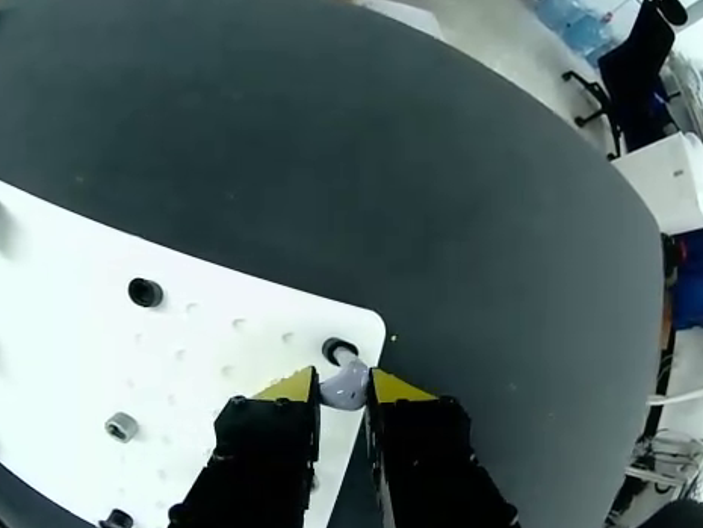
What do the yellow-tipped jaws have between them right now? a small pale lavender earbud-like object
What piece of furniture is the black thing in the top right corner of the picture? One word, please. chair
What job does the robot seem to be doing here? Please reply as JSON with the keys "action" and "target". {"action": "placing or picking up a small pale object", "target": "black ring-shaped peg at the corner of the white board"}
Estimate how far from the lens the black peg at [339, 351] is. Tell me briefly. 11.4 centimeters or so.
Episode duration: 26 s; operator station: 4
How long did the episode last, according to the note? 26 seconds
which is nearer, the small lavender earbud at [345, 386] or the surface at [283, 345]
Tell me briefly. The small lavender earbud at [345, 386] is nearer the lens.
